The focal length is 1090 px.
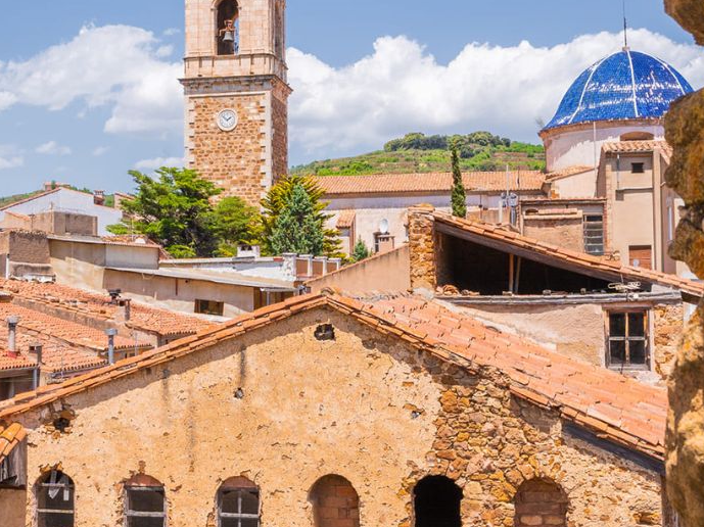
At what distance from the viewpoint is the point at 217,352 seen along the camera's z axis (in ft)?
39.6

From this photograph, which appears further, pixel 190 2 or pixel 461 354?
pixel 190 2

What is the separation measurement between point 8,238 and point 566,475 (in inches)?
1142

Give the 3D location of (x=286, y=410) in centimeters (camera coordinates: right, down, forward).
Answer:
(-72, 161, 1199)

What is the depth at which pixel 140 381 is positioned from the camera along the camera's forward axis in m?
12.1

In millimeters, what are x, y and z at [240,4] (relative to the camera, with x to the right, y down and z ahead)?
(-6730, -15672, 65173)

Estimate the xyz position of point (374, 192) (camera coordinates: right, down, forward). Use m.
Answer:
(1.36, -4.38, 67.24)

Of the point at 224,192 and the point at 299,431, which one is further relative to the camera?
the point at 224,192

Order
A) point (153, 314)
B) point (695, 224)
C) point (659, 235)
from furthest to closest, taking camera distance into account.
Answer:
point (153, 314)
point (659, 235)
point (695, 224)

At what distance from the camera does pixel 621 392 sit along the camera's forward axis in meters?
13.4

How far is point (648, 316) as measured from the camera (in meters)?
15.3

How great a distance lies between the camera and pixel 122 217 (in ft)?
202

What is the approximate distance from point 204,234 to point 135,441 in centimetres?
4567

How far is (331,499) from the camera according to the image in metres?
12.1

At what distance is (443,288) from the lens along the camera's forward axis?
16.5m

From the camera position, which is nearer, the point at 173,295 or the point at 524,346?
the point at 524,346

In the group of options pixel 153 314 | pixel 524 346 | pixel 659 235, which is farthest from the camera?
pixel 153 314

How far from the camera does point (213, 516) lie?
11906 millimetres

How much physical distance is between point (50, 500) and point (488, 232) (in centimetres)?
721

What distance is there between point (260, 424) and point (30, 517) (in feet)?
9.07

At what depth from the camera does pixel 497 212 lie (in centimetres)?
4435

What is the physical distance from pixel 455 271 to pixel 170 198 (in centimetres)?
3996

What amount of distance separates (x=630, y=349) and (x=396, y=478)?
5.16 metres
